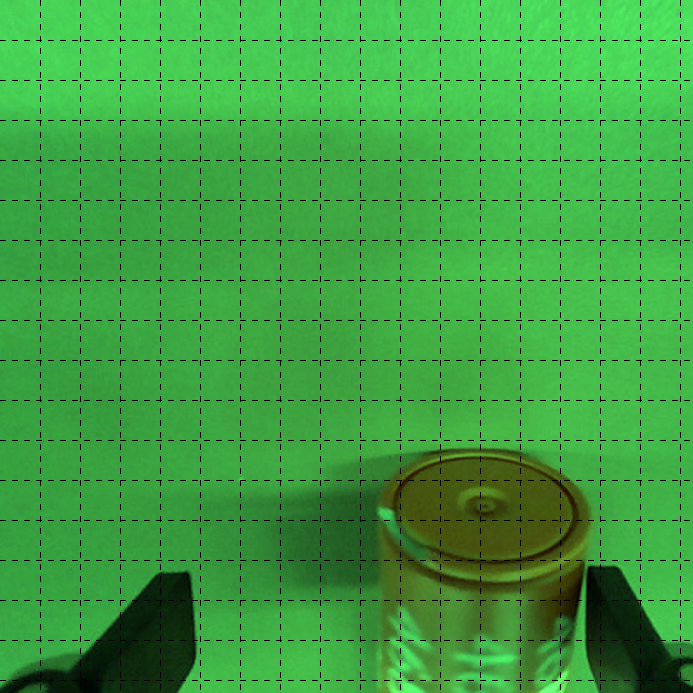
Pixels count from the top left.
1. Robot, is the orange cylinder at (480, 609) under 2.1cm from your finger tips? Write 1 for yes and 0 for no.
0
